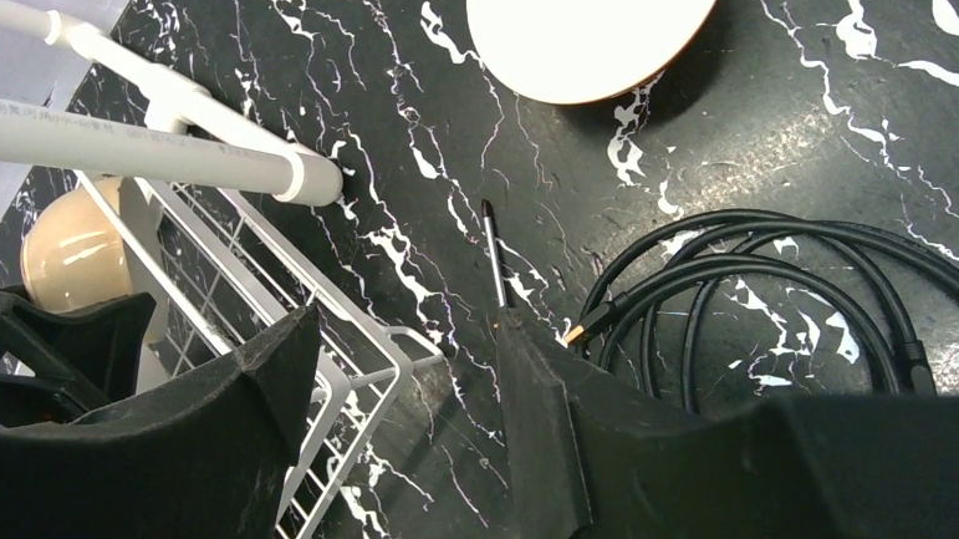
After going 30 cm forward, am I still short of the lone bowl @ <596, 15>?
No.
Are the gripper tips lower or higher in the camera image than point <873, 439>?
Higher.
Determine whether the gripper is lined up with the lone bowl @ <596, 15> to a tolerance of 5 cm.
No.
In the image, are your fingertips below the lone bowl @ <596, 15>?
Yes.
